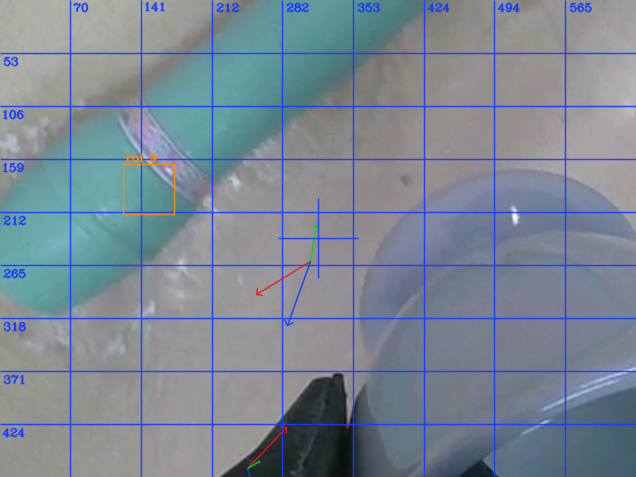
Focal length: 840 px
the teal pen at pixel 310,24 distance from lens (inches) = 9.5
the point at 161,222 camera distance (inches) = 10.2
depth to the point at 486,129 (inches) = 11.2
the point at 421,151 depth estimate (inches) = 11.3
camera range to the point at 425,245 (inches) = 7.0
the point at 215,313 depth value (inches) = 12.1
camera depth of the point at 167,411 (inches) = 12.6
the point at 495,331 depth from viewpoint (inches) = 4.2
